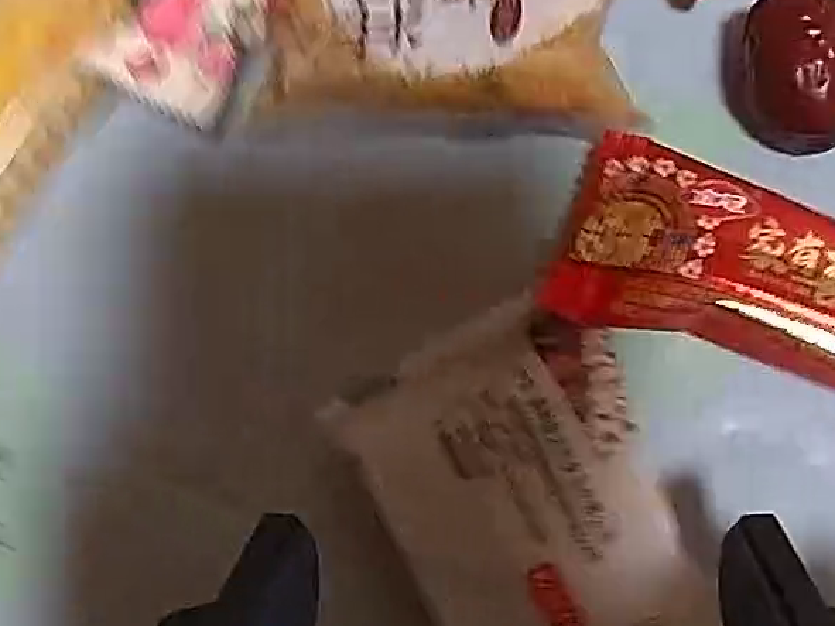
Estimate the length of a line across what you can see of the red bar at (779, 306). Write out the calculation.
True span ≈ 2.5 cm
Endpoints: (758, 362), (817, 212)
Apparent span = sqrt((817 - 758)^2 + (362 - 212)^2) = 161 px
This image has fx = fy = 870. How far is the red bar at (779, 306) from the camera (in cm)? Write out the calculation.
Depth = focal length * true span / apparent span = 870 * 2.5 / 161 = 13.5 cm
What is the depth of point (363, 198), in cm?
15.8
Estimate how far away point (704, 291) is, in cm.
12.8
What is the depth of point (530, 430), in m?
0.12
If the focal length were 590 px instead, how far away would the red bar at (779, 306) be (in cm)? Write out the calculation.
Depth = focal length * true span / apparent span = 590 * 2.5 / 161 = 9.2 cm
